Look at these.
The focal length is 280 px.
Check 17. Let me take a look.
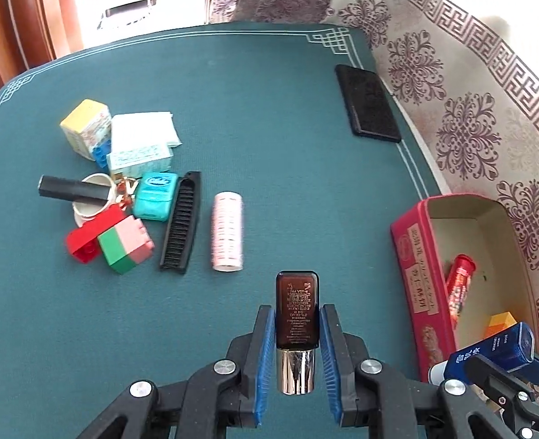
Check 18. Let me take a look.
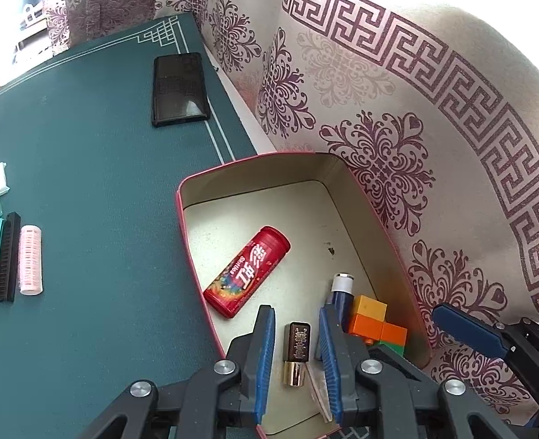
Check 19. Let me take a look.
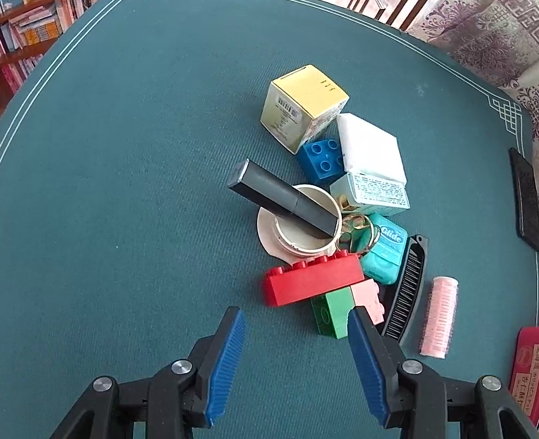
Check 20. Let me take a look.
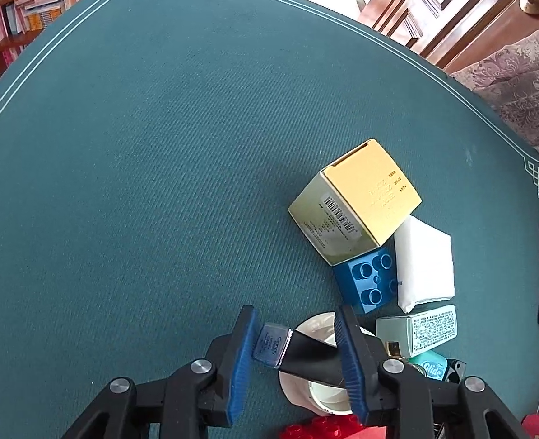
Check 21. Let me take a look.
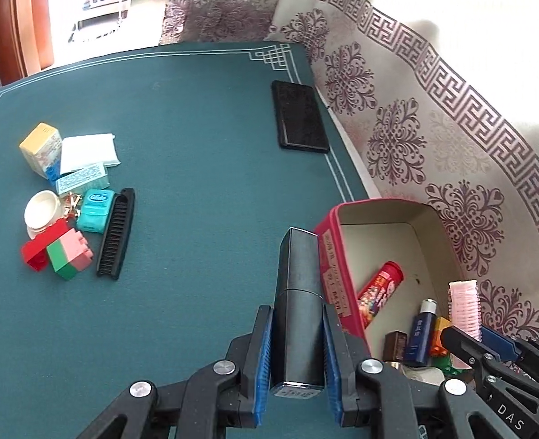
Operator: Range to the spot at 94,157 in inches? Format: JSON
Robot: {"estimate_in": 11.2}
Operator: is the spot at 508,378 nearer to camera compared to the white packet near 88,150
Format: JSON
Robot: {"estimate": true}
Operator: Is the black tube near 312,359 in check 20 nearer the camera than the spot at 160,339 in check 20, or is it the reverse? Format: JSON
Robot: {"estimate": "black tube near 312,359 in check 20"}
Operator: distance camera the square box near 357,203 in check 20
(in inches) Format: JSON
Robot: {"estimate_in": 4.7}
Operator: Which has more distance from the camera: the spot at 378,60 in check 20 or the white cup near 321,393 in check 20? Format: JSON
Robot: {"estimate": "spot at 378,60 in check 20"}
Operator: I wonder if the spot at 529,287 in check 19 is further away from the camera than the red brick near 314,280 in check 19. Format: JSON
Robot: {"estimate": true}
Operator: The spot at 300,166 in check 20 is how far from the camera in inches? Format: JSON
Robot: {"estimate_in": 7.1}
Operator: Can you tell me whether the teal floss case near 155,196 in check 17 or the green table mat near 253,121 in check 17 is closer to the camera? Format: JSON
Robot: {"estimate": "teal floss case"}
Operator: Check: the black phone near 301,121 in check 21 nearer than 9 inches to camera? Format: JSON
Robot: {"estimate": false}
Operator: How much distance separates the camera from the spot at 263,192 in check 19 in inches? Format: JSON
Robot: {"estimate_in": 6.3}
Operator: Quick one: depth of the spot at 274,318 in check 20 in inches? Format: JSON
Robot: {"estimate_in": 5.7}
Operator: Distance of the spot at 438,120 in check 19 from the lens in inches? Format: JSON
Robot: {"estimate_in": 11.3}
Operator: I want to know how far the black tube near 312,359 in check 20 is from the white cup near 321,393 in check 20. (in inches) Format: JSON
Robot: {"estimate_in": 1.5}
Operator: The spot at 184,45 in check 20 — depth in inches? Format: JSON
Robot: {"estimate_in": 7.6}
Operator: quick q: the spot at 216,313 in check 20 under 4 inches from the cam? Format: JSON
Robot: {"estimate": false}
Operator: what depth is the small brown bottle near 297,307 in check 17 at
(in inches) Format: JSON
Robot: {"estimate_in": 4.5}
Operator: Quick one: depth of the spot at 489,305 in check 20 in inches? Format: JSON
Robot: {"estimate_in": 7.5}
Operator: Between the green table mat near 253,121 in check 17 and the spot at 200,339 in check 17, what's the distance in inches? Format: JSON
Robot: {"estimate_in": 9.9}
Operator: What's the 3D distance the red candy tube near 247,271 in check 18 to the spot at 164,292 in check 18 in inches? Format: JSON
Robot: {"estimate_in": 3.2}
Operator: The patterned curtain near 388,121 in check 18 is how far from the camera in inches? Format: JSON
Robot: {"estimate_in": 8.6}
